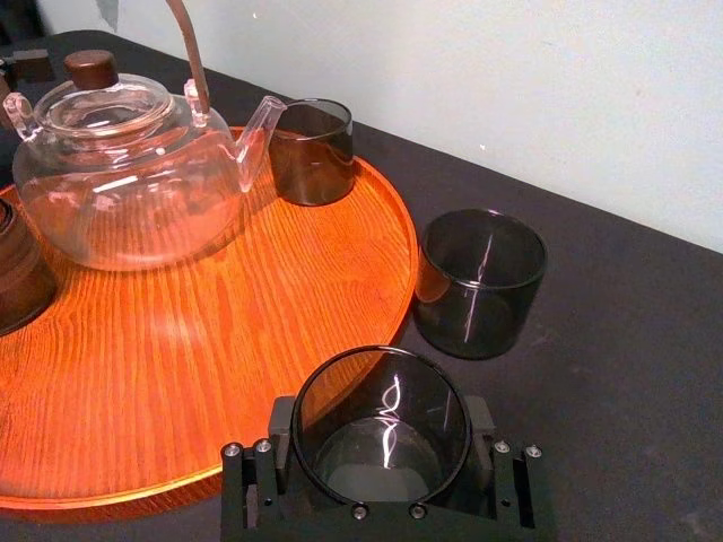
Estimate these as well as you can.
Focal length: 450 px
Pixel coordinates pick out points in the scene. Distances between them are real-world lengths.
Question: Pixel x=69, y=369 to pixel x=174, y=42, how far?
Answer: ~56.4cm

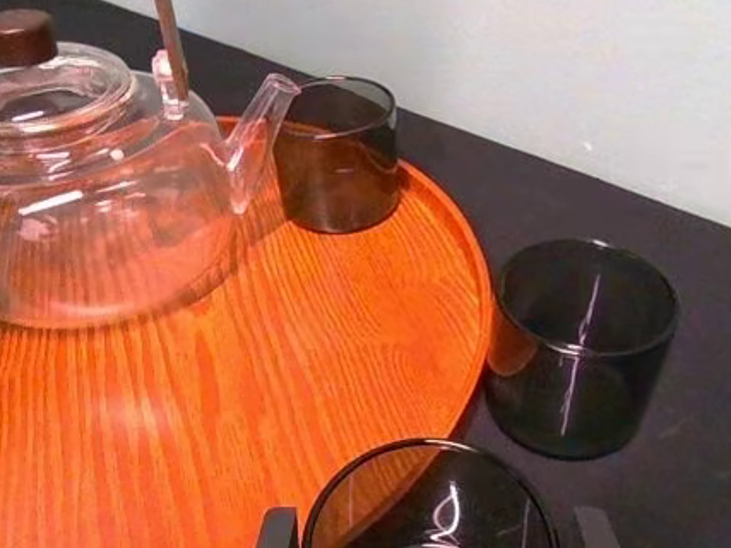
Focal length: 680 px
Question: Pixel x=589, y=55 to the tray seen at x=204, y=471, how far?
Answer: ~30.5cm

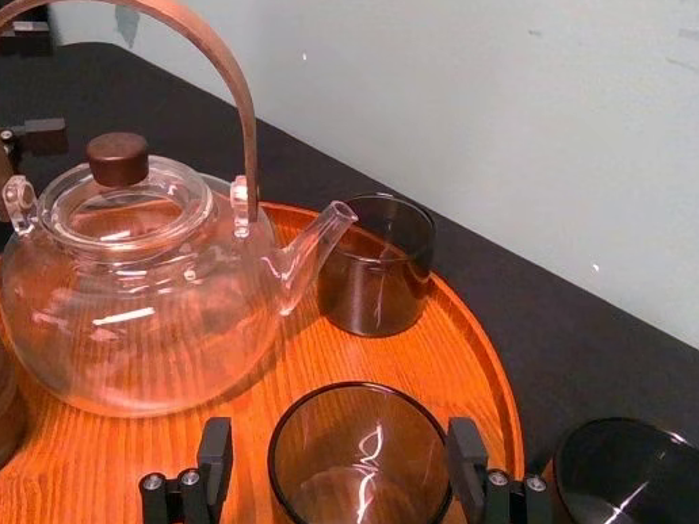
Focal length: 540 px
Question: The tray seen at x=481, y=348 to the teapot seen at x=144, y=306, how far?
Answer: ~17.9cm

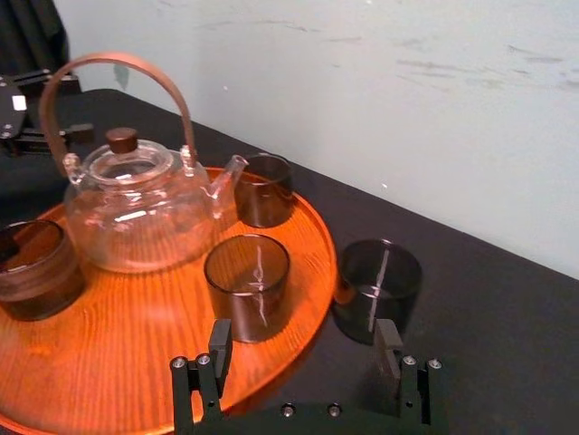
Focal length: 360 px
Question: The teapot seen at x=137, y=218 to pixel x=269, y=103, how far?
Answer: ~29.3cm

